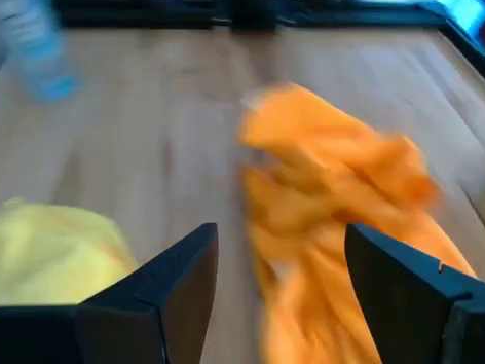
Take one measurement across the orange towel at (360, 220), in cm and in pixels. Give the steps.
Real size ≈ 14.0 cm
Opposite edges: (249, 234), (424, 212)
Apparent size = √((424 - 249)² + (234 - 212)²) = 176 px
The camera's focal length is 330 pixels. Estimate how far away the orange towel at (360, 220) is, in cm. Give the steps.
Depth = focal length · real size / apparent size = 330 · 14.0 / 176 = 26.2 cm
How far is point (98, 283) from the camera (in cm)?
25.0
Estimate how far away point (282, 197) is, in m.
0.285
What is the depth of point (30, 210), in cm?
27.0
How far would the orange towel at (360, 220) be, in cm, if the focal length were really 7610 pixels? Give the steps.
Depth = focal length · real size / apparent size = 7610 · 14.0 / 176 = 605.3 cm
